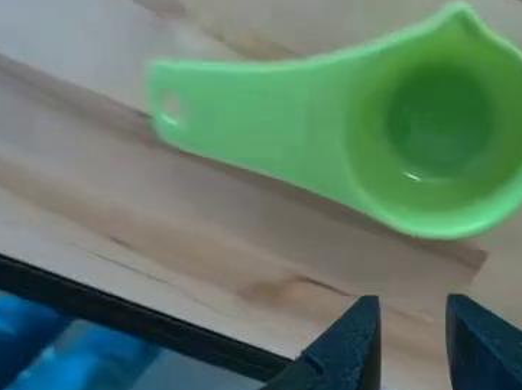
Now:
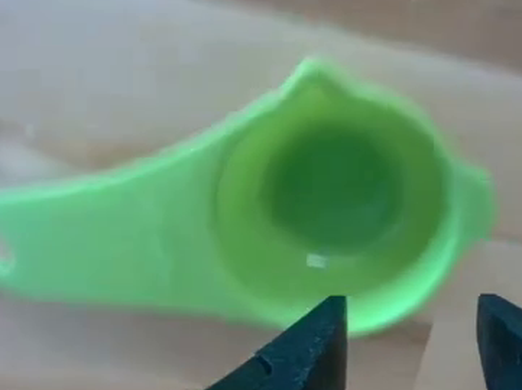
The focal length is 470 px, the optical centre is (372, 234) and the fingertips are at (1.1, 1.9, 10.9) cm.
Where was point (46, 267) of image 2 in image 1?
[210, 129]
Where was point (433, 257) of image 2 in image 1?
[504, 195]
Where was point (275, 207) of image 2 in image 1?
[388, 121]
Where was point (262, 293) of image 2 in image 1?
[368, 190]
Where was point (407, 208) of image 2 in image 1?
[494, 147]
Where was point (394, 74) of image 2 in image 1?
[515, 27]
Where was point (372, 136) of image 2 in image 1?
[487, 78]
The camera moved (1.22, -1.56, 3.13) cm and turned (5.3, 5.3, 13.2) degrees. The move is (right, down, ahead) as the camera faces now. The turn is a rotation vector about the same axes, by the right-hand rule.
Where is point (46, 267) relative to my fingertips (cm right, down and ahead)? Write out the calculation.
Same point in image 1: (210, 129)
Lens distortion: small
Corrected for the turn = (210, 129) rotated by (-5.3, -5.3, -13.2) degrees = (147, 216)
Disparity in x = 147 - 46 = 101 px
Pixels from centre = 147 - 372 = -225 px
Depth = (focal length × move right - pixels from centre × move ahead) / disparity = (470 × 1.22 - (-225) × 3.13) / 101 = (573.4 - (-704.25)) / 101 = 1277.65 / 101 = 12.7 cm
Right of the camera = (x - centre x) × depth / focal length = (46 - 372) × 12.7 / 470 = -8.8 cm
Down from the camera = (y - centre y) × depth / focal length = (267 - 234) × 12.7 / 470 = 0.9 cm
Offset = (right, down, depth) - fingertips = (-8.8, 0.9, 12.7) - (1.1, 1.9, 10.9) = (-9.9, -1.0, 1.8) cm
Between the fingers? no
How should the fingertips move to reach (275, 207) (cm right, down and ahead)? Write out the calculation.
Same point in image 1: (388, 121)
Lens distortion: small
Corrected for the turn = (388, 121) rotated by (-5.3, -5.3, -13.2) degrees = (324, 170)
Disparity in x = 324 - 275 = 49 px
Pixels from centre = 324 - 372 = -48 px
Depth = (focal length × move right - pixels from centre × move ahead) / disparity = (470 × 1.22 - (-48) × 3.13) / 49 = (573.4 - (-150.24)) / 49 = 723.64 / 49 = 14.8 cm
Right of the camera = (x - centre x) × depth / focal length = (275 - 372) × 14.8 / 470 = -3.1 cm
Down from the camera = (y - centre y) × depth / focal length = (207 - 234) × 14.8 / 470 = -0.9 cm
Offset = (right, down, depth) - fingertips = (-3.1, -0.9, 14.8) - (1.1, 1.9, 10.9) = (-4.2, -2.8, 3.9) cm
Between the fingers? no
